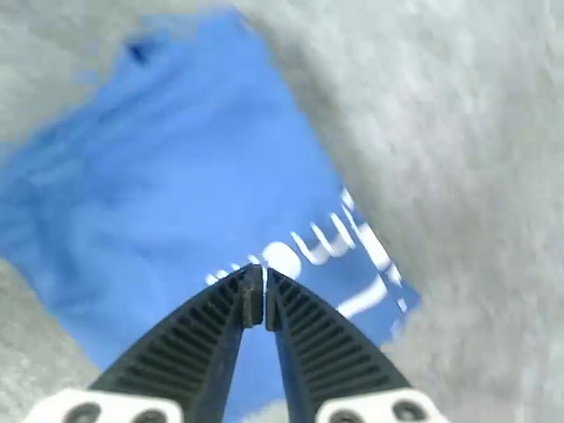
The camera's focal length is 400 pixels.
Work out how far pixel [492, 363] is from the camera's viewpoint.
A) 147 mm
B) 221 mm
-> B) 221 mm
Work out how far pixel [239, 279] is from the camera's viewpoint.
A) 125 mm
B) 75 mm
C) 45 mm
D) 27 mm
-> A) 125 mm
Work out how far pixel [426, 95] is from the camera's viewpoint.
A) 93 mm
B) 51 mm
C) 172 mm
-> C) 172 mm
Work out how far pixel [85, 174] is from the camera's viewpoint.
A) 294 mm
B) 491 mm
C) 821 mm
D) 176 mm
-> D) 176 mm
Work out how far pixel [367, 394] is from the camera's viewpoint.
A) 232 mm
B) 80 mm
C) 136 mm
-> B) 80 mm
